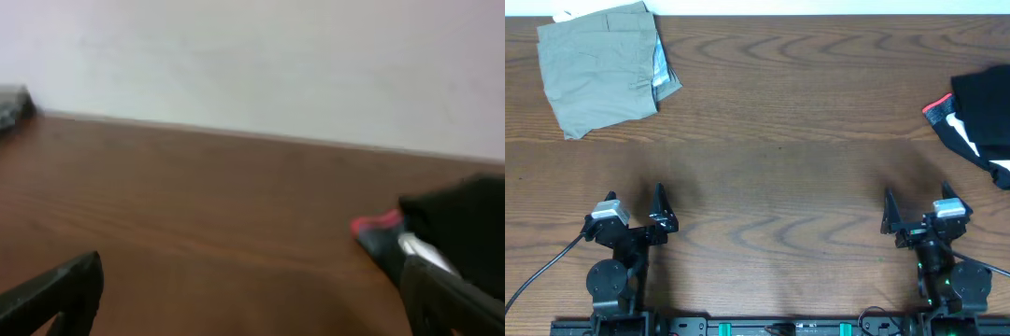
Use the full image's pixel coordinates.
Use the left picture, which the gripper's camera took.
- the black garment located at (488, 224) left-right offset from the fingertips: 26 cm right
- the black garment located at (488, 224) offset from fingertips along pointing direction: 20 cm
